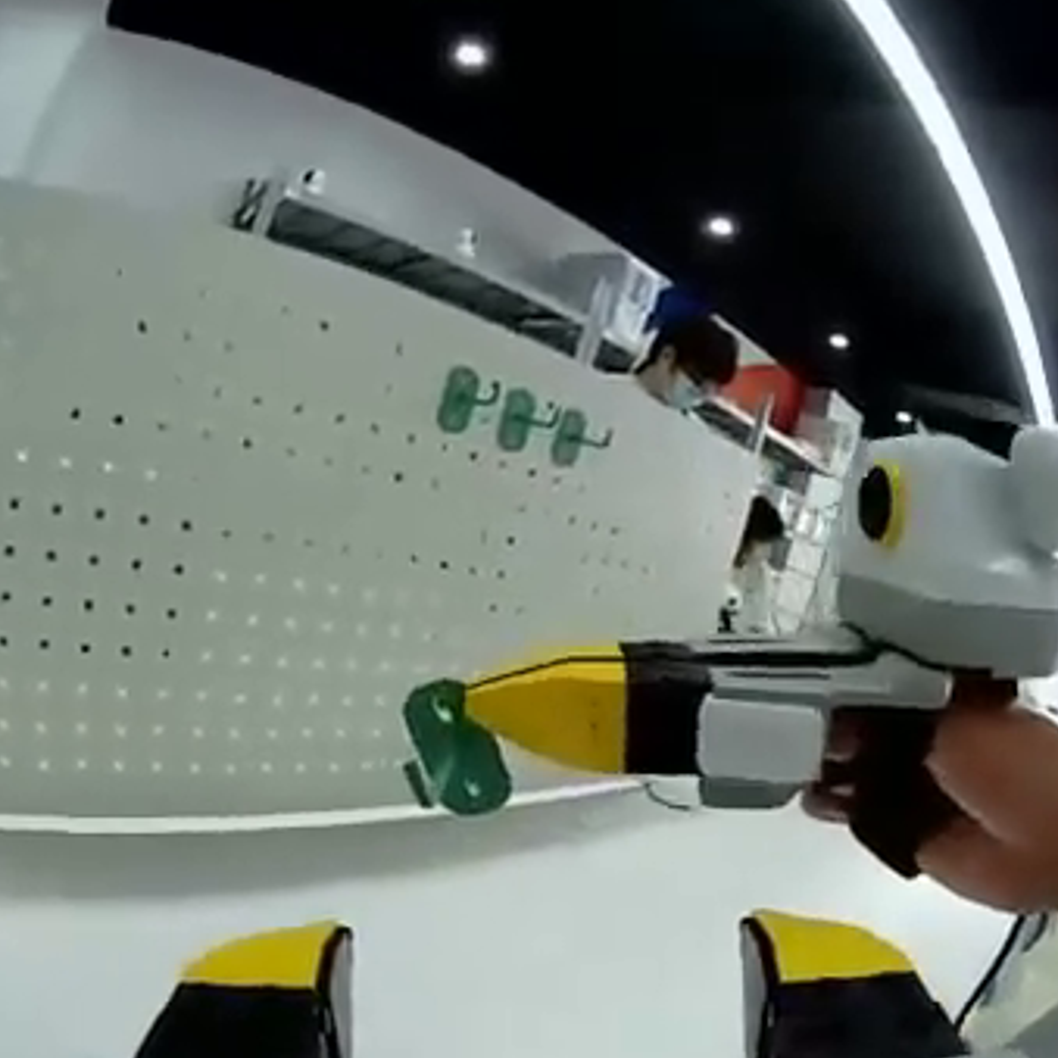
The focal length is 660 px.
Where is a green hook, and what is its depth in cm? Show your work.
Location: (450, 750)
Endpoints: (418, 692), (478, 812)
Span in the image = sqrt((478 - 418)^2 + (812 - 692)^2) = 134 px
Actual span: about 4.0 cm
Distance from the camera = focal length * actual span / span in the image = 660 * 4.0 / 134 = 19.7 cm
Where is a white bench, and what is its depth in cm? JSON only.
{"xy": [550, 931], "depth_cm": 40.7}
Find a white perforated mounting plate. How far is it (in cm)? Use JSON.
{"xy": [145, 572], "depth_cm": 32.4}
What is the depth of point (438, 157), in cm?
257.9
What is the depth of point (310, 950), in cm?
9.1
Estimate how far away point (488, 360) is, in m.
0.42
